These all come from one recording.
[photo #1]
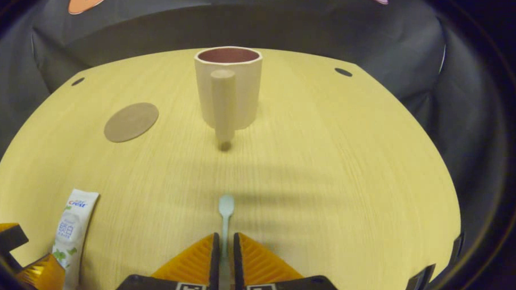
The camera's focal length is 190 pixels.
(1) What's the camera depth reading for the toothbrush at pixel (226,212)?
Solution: Approx. 0.148 meters
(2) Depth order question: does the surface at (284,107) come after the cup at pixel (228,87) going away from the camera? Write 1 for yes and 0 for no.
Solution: 1
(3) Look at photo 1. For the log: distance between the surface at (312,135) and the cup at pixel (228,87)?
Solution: Approx. 0.143 meters
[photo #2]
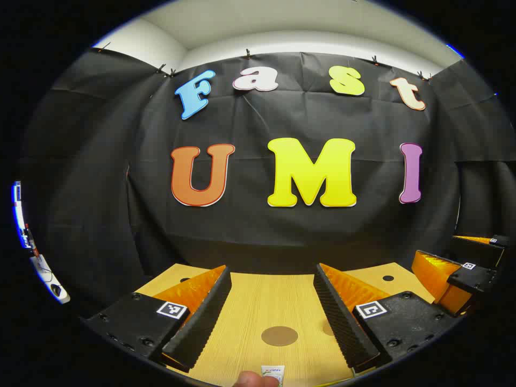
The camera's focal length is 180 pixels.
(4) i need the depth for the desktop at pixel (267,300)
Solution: Approx. 0.430 meters
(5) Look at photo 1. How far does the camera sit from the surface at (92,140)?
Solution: Approx. 0.185 meters
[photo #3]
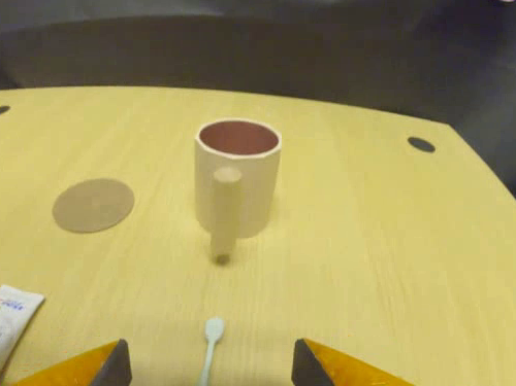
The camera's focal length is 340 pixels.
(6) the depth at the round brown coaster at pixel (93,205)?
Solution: Approx. 0.321 meters
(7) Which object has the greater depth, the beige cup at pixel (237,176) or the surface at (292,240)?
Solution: The surface at (292,240)
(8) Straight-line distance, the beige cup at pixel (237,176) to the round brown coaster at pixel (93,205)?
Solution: Approx. 0.187 meters
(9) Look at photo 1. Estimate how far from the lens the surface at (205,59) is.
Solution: Approx. 0.197 meters
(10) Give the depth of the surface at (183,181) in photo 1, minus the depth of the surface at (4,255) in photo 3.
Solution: -0.078 meters
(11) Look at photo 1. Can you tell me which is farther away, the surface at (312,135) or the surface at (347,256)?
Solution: The surface at (312,135)
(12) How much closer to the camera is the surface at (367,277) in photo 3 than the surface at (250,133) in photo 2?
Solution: 0.347 meters
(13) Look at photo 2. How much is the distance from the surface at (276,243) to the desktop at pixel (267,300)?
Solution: Approx. 0.240 meters
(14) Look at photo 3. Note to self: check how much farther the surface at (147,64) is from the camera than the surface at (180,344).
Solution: Approx. 0.375 meters
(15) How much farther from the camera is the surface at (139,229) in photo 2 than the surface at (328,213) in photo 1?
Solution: 0.491 meters
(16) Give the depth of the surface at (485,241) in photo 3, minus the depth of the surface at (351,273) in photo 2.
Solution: -0.205 meters
